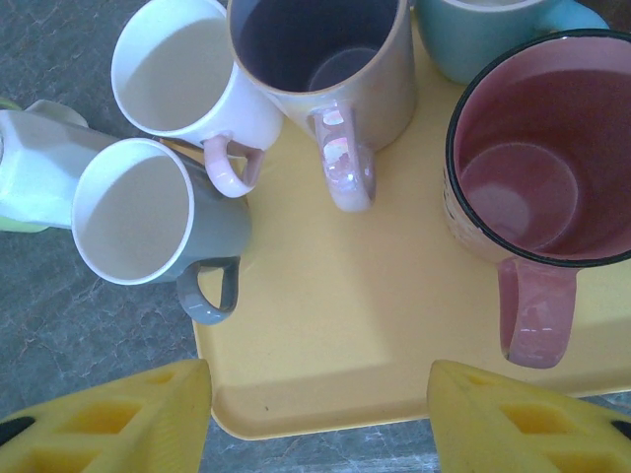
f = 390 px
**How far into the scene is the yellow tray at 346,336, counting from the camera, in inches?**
10.7 inches

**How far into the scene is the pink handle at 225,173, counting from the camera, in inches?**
8.3 inches

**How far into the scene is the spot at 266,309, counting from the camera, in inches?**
11.5 inches

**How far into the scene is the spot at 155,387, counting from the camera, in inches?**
2.9 inches

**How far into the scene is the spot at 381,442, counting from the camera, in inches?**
10.4 inches

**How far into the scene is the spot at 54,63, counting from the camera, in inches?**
15.0 inches

